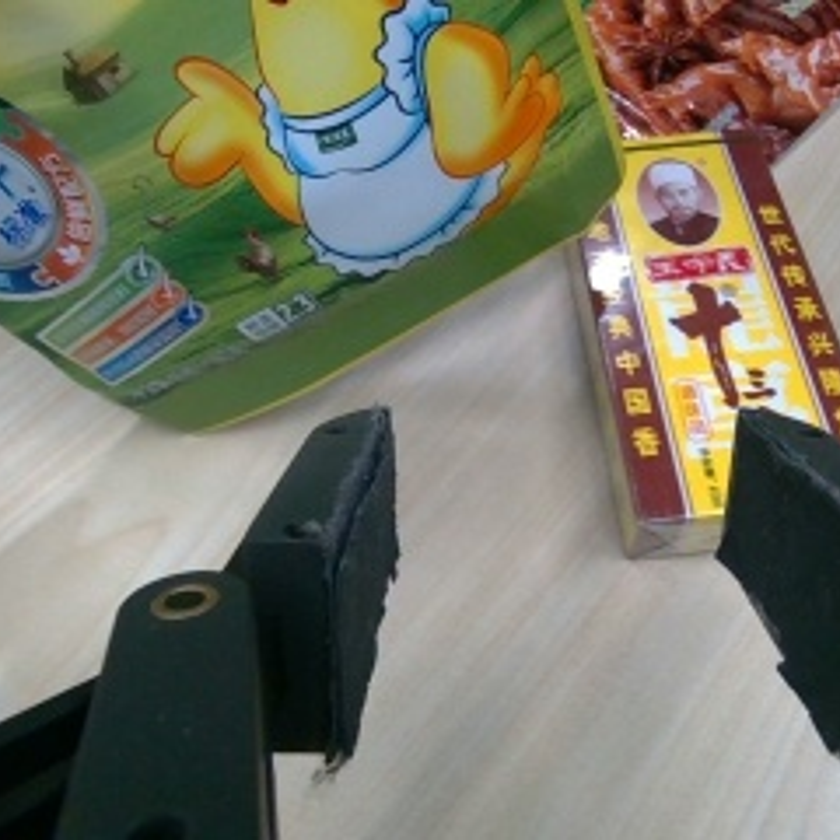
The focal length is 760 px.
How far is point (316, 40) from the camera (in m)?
0.136
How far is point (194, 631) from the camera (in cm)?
6.2
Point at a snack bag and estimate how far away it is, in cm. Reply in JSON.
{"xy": [211, 183], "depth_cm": 15.0}
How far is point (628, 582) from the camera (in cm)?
18.3
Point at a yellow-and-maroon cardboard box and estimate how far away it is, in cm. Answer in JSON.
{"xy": [712, 337], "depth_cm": 18.7}
